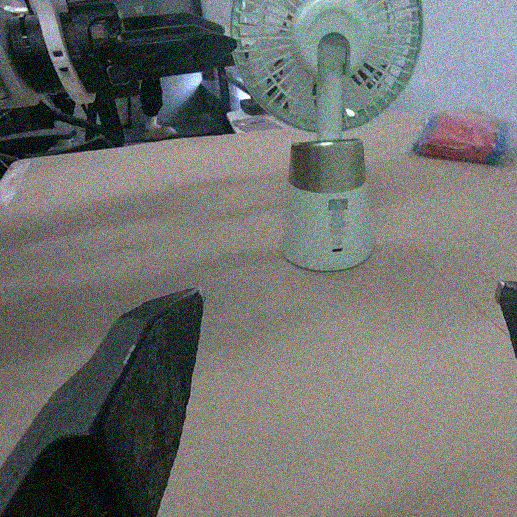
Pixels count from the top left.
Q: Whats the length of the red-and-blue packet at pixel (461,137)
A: approximately 11.5cm
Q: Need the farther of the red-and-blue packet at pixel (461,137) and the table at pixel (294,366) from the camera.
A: the red-and-blue packet
